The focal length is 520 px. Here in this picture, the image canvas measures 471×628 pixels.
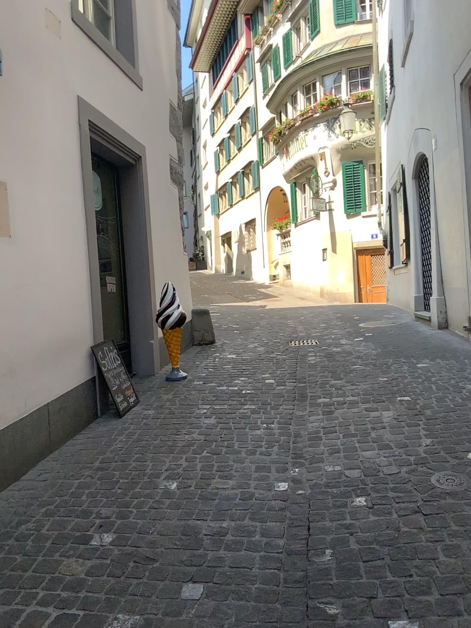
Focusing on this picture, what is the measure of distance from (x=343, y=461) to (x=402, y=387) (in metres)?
1.46

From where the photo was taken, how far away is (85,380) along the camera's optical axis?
13.0ft

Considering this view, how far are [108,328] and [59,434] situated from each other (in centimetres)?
121

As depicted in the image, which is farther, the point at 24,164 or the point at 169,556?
the point at 24,164

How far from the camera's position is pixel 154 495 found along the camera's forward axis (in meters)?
2.74

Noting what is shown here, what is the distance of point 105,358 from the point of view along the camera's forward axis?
4215mm

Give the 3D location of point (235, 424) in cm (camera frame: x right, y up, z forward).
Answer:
(-1, -80, 372)

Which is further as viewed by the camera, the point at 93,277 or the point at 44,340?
the point at 93,277

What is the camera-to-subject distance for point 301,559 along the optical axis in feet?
7.06

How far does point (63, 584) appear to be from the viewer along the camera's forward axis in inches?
82.6

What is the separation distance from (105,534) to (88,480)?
62 cm

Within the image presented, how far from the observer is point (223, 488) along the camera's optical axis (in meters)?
2.78

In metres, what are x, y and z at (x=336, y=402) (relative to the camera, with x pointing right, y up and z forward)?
(0.77, -0.70, 4.04)

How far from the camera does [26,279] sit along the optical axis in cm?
331

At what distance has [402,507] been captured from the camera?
95.6 inches

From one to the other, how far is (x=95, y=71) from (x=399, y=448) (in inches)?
152

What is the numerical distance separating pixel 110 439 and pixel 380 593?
219 cm

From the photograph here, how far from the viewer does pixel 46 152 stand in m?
3.57

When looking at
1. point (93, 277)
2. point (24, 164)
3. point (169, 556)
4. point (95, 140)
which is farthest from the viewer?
point (95, 140)

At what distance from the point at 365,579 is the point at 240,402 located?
231cm

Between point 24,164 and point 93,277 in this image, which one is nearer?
point 24,164

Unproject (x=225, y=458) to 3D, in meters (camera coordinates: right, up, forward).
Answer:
(-0.06, -0.88, 3.14)

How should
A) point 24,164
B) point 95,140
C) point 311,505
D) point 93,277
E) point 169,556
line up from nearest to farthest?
point 169,556 → point 311,505 → point 24,164 → point 93,277 → point 95,140
